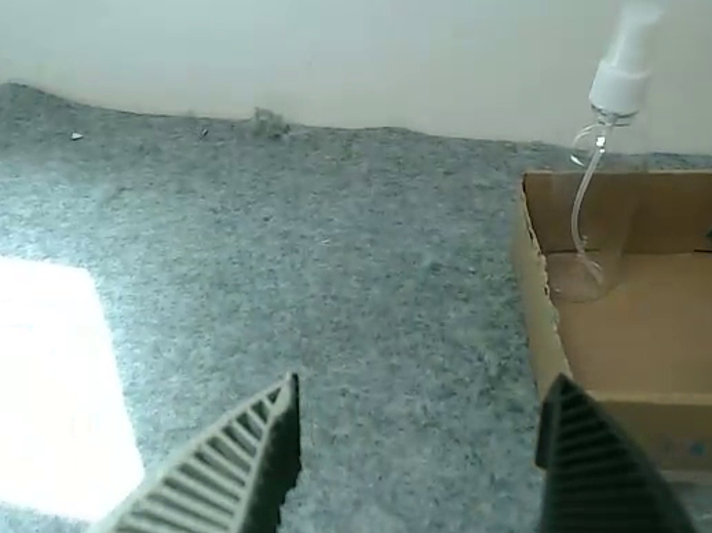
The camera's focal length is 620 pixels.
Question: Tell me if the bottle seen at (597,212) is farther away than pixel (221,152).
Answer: Nope

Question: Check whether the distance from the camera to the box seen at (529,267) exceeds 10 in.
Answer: Yep

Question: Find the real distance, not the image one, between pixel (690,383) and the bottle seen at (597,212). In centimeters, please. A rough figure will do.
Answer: My estimate is 11 cm.

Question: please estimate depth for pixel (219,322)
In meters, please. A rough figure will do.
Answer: 0.40 m.

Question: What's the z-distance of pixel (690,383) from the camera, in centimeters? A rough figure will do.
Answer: That's 35 cm.

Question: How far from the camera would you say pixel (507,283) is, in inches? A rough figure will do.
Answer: Looks like 16 in.

